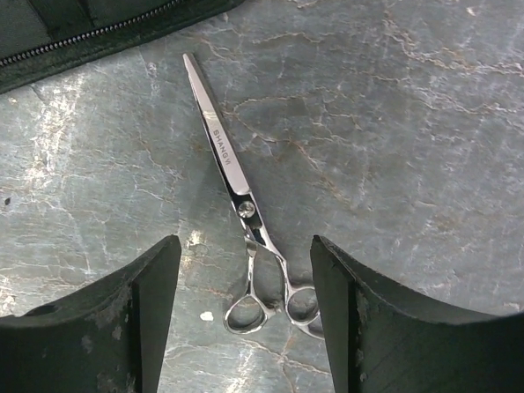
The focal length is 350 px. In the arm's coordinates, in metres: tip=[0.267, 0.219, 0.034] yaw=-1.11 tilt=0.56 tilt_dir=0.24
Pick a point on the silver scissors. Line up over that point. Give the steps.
Silver scissors: at (256, 238)
Spot straight below the gripper: (239, 224)
Gap right in the picture ≈ 0.009 m
Gap up in the picture ≈ -0.008 m
Picture right, in the arm's axes = (cos(yaw), sin(yaw)) = (cos(-1.11), sin(-1.11)) = (0.445, -0.896)
Picture up, in the arm's axes = (-sin(yaw), cos(yaw)) = (0.896, 0.445)
Move = gap right * picture right + gap up * picture up = 0.009 * (0.445, -0.896) + (-0.008) * (0.896, 0.445) = (-0.003, -0.012) m
Target = tip + move = (0.267, 0.219) + (-0.003, -0.012) = (0.264, 0.207) m
Length of the move = sqrt((-0.003)^2 + (-0.012)^2) = 0.012 m
Lined up before moving (within 0.02 m)? 0.012 < 0.02, so yes
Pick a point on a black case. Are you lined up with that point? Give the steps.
Black case: at (33, 33)
Spot straight below the gripper: (239, 224)
Gap right in the picture ≈ -0.074 m
Gap up in the picture ≈ 0.085 m
Picture right, in the arm's axes = (cos(yaw), sin(yaw)) = (cos(-1.11), sin(-1.11)) = (0.445, -0.896)
Picture up, in the arm's axes = (-sin(yaw), cos(yaw)) = (0.896, 0.445)
Move = gap right * picture right + gap up * picture up = -0.074 * (0.445, -0.896) + 0.085 * (0.896, 0.445) = (0.043, 0.104) m
Target = tip + move = (0.267, 0.219) + (0.043, 0.104) = (0.310, 0.323) m
Length of the move = sqrt(0.043^2 + 0.104^2) = 0.113 m
Lined up (within 0.02 m)? 0.113 >= 0.02, so no
